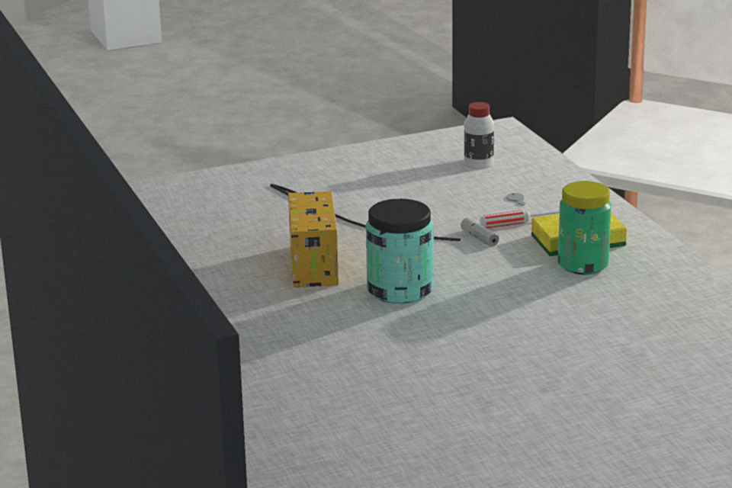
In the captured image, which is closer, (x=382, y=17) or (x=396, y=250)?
(x=396, y=250)

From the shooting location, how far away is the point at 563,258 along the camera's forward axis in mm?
2331

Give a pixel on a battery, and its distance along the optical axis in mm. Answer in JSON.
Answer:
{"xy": [479, 232], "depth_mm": 2419}

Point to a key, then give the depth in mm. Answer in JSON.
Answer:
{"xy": [516, 198], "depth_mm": 2547}

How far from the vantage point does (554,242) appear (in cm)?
237.3

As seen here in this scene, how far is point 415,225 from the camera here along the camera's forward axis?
2221 mm

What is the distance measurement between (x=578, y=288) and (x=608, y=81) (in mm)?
2092

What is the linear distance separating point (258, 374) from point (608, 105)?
2.394 meters

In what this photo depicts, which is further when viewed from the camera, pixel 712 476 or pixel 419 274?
pixel 419 274

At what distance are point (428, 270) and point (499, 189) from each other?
361mm

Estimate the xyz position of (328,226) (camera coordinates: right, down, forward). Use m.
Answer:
(-0.048, -0.023, 2.291)

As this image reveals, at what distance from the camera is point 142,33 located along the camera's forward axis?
5664mm

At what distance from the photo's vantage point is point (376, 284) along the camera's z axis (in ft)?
7.416

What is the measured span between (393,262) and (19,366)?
0.703 m

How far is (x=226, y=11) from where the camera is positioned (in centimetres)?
598.5

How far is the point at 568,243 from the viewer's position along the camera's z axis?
7.594 feet

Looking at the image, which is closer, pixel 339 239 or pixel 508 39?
pixel 339 239

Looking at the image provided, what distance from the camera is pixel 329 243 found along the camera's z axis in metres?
2.288

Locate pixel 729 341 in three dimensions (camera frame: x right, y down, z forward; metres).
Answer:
(0.435, 0.116, 2.161)
